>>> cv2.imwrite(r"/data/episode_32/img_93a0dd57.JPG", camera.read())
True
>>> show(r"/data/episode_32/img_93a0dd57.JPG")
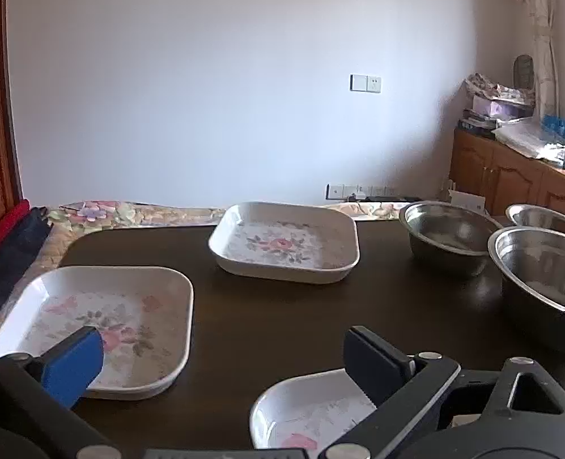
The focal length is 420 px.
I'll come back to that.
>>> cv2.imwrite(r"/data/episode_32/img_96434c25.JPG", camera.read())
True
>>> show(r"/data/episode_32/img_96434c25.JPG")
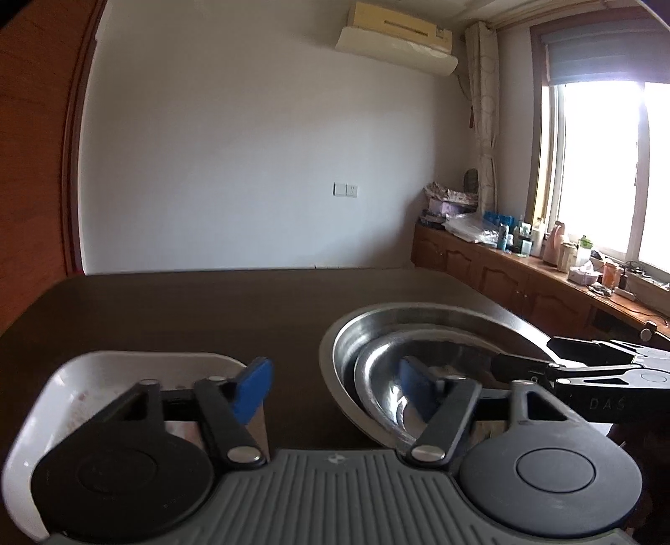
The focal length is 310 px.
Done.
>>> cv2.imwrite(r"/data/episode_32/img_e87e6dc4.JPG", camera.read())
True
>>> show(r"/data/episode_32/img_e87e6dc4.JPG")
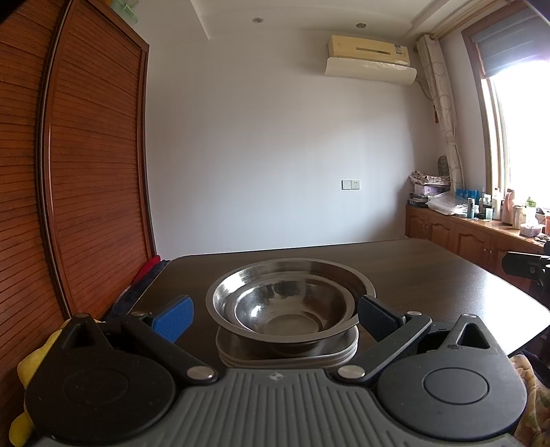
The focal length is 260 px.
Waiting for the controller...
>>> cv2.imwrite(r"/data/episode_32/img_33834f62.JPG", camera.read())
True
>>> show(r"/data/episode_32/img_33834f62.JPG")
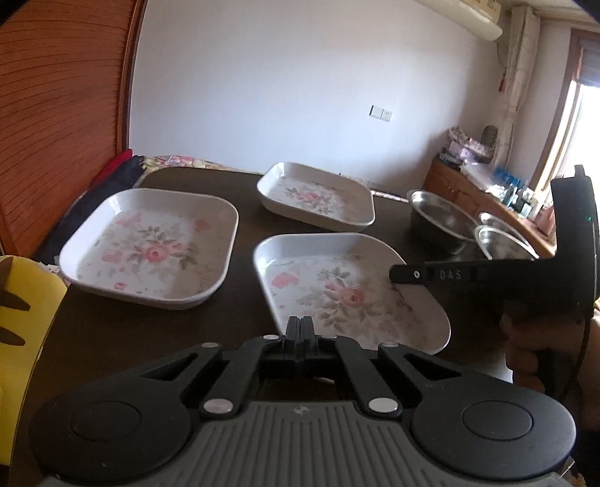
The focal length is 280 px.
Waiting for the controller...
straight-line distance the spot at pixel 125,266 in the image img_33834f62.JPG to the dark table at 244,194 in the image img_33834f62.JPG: 0.17m
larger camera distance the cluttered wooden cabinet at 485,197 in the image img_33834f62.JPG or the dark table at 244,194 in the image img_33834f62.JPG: The cluttered wooden cabinet
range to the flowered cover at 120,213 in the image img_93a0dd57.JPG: 1.25m
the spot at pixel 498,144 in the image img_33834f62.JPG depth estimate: 1.51m
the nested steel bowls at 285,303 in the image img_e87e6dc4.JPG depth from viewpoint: 0.26m
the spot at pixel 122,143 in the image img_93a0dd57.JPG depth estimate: 1.90m
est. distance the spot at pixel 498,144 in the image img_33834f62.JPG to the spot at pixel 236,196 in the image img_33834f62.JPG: 2.06m
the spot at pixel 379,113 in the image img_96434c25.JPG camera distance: 1.83m
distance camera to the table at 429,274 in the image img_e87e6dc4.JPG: 0.40m
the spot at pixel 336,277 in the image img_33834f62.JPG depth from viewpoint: 0.22m
